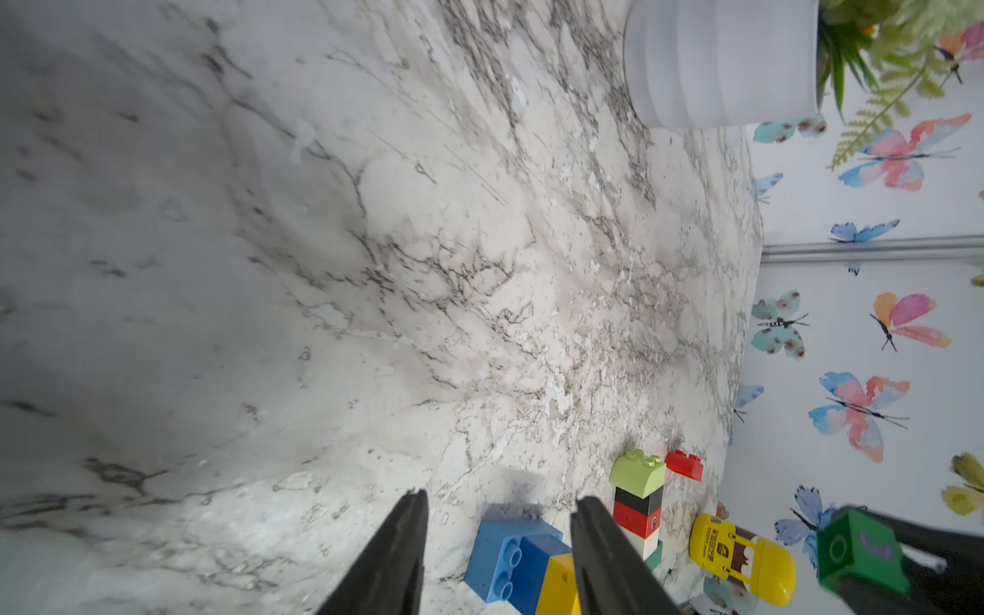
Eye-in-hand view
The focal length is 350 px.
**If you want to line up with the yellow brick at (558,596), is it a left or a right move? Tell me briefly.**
Right, no doubt.

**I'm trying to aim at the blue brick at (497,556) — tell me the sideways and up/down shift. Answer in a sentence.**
Move 0.1 centimeters to the right and 10.5 centimeters down to align with the blue brick at (497,556).

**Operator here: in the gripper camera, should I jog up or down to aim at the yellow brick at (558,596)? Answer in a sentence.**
The answer is down.

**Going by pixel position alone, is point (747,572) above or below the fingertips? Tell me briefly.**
Point (747,572) appears below the fingertips in the photo.

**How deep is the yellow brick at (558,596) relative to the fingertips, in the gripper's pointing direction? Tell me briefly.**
Approximately 3.3 centimeters.

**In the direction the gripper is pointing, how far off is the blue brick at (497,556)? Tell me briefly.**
Approx. 4.8 centimeters.

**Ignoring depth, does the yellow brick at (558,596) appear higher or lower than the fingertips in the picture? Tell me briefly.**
The yellow brick at (558,596) is lower in the picture.

